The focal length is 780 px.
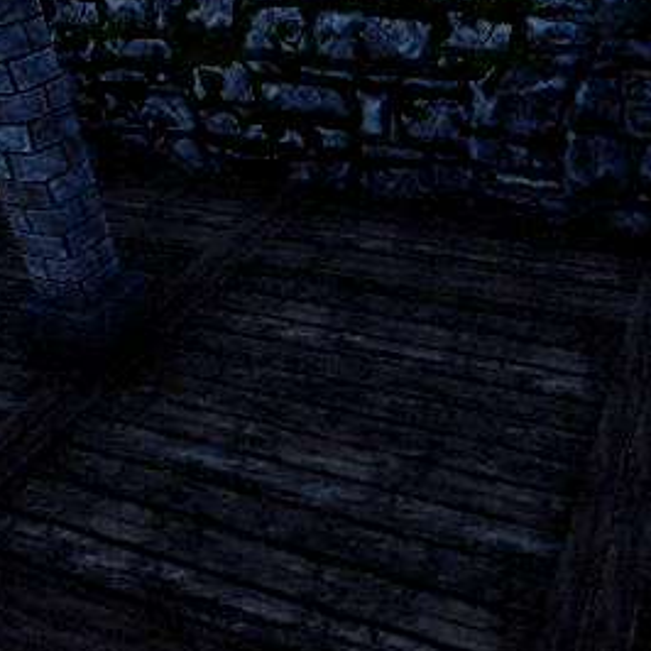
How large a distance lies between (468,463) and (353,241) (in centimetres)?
245

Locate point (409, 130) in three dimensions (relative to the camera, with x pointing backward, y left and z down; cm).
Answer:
(-595, -68, -150)

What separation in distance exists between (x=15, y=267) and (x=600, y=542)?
4548mm

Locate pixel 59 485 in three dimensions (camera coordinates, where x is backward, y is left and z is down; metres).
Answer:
(-4.04, 1.27, 0.78)

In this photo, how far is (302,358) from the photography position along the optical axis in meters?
4.67

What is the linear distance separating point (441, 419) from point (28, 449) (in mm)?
2132

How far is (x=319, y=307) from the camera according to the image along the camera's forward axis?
5110 mm

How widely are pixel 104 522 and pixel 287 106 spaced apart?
377 cm

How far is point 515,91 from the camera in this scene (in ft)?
17.5

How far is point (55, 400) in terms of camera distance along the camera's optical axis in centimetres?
454

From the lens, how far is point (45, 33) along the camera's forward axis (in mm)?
4080

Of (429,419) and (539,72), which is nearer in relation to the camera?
(429,419)

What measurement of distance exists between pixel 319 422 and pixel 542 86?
282 centimetres

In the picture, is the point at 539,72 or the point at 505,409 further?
the point at 539,72

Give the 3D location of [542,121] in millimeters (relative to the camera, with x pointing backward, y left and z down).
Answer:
(-5347, -1545, -1442)

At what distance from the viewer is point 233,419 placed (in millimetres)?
4285

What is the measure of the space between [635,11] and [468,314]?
86.6 inches

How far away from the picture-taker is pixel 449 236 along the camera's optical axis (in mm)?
5708

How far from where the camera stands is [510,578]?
321 centimetres

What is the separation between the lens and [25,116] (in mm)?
4070
